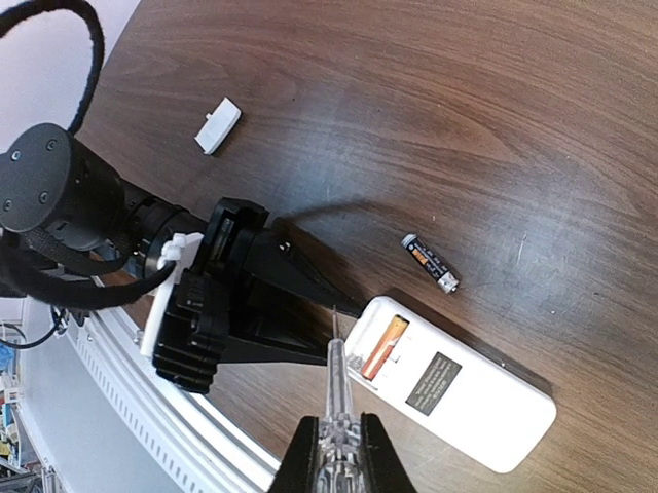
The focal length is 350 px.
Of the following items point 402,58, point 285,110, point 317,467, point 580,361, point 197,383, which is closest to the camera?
point 317,467

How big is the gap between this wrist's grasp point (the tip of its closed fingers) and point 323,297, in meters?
0.11

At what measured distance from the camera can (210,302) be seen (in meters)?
0.13

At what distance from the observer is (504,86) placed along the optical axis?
7.68 inches

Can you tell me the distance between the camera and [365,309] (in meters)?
0.21

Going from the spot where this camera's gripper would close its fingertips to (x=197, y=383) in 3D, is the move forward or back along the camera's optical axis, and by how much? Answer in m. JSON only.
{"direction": "forward", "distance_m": 0.021}

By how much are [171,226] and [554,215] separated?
0.23 meters

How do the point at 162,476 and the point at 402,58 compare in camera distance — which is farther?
the point at 162,476

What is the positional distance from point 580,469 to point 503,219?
17.2 cm

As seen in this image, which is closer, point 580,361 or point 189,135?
point 580,361

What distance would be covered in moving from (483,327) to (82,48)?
0.68 meters

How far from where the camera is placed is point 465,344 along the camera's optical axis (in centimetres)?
19.3

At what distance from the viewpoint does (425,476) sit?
19.2cm

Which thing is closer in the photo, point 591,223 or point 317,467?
point 317,467

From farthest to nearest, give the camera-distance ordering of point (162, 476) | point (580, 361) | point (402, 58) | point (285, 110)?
point (162, 476), point (285, 110), point (402, 58), point (580, 361)

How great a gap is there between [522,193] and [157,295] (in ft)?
0.65

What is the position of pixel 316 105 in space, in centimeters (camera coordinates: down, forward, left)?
(-10.7, 25.3, 1.4)

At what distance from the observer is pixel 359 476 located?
0.06 meters

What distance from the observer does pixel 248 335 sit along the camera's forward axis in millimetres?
197

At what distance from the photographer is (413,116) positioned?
22.0 cm

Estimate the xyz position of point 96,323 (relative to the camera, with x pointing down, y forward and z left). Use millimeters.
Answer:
(99, 363, 301)

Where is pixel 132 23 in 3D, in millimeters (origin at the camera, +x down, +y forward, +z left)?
(-366, 429, 334)

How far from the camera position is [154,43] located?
0.38 m

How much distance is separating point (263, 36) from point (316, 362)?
11.33 inches

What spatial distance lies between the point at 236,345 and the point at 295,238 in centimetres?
9.0

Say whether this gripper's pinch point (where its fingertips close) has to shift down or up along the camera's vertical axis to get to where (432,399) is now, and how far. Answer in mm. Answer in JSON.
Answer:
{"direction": "down", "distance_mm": 34}

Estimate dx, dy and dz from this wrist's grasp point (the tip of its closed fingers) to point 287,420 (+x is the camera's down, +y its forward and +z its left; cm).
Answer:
(7.8, 14.6, 3.7)
